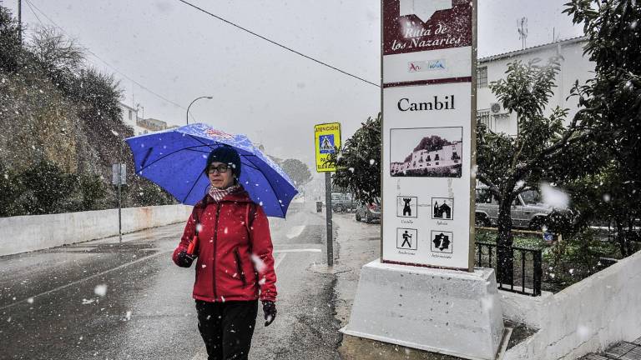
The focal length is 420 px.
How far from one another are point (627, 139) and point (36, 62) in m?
26.1

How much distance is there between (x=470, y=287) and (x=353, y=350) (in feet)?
4.09

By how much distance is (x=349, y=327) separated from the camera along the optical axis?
429cm

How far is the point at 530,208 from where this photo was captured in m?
15.2

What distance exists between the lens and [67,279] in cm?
793

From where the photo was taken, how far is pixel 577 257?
7.85 meters

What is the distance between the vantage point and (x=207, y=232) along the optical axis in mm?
2822

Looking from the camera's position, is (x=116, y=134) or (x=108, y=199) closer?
(x=108, y=199)

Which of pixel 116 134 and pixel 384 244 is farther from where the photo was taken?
pixel 116 134

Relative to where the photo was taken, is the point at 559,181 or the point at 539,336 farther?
the point at 559,181

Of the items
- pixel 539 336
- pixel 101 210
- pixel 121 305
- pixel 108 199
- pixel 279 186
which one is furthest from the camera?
pixel 108 199

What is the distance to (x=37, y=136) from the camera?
20594 mm

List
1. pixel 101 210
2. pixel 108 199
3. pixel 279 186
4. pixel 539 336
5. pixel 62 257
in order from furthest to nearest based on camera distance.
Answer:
pixel 108 199 → pixel 101 210 → pixel 62 257 → pixel 539 336 → pixel 279 186

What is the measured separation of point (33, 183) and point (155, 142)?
1356cm

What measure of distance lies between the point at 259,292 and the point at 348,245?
10.9 m

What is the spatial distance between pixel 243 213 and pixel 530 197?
15.2 meters

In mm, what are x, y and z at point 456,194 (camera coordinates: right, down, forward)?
(1282, 138, 3967)

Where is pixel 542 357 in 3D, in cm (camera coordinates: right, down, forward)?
(216, 173, 409)

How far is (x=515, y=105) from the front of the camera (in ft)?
22.4

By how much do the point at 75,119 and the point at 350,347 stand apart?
85.0 ft

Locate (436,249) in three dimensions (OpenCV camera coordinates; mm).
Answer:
(1119, 674, 4062)

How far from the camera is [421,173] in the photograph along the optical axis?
4.12 metres

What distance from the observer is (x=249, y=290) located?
277 cm
